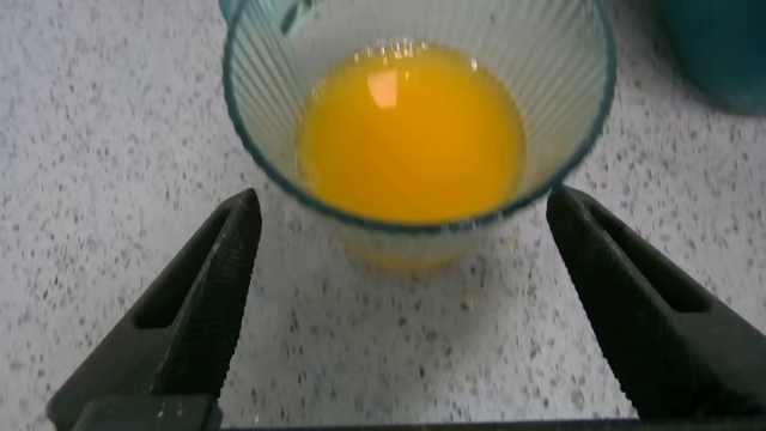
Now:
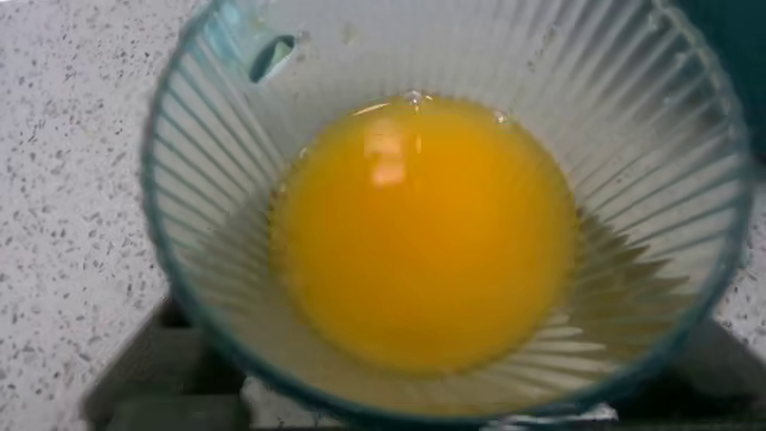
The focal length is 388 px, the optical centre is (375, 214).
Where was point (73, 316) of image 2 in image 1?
[123, 216]
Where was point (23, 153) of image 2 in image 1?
[62, 86]
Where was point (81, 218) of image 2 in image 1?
[121, 139]
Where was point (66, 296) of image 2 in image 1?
[115, 201]
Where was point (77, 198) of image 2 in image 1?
[114, 122]
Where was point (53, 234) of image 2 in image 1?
[98, 152]
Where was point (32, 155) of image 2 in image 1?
[71, 87]
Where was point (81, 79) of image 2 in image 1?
[106, 20]
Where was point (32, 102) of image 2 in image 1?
[64, 41]
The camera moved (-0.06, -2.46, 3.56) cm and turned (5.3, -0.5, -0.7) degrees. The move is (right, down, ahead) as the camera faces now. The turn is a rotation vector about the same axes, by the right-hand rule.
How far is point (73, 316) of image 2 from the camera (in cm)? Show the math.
In image 1: (123, 216)
Lens distortion: small
Without the rotation = (123, 216) rotated by (-5.3, 0.5, 0.7) degrees = (126, 249)
Shift in y = 249 - 316 = -67 px
Pixels from centre = 249 - 214 = 35 px
Depth = (focal length * move down - pixels from centre * move ahead) / shift = (388 * (-2.46) - 35 * 3.56) / (-67) = (-954.48 - 124.6) / (-67) = -1079.08 / (-67) = 16.1 cm
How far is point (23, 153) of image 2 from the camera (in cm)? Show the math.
In image 1: (62, 86)
Lens distortion: small
Without the rotation = (62, 86) rotated by (-5.3, 0.5, 0.7) degrees = (77, 122)
Shift in x = 77 - 23 = 54 px
Pixels from centre = 77 - 375 = -298 px
Depth = (focal length * move right - pixels from centre * move ahead) / shift = (388 * (-0.06) - (-298) * 3.56) / 54 = (-23.28 - (-1060.88)) / 54 = 1037.6 / 54 = 19.2 cm
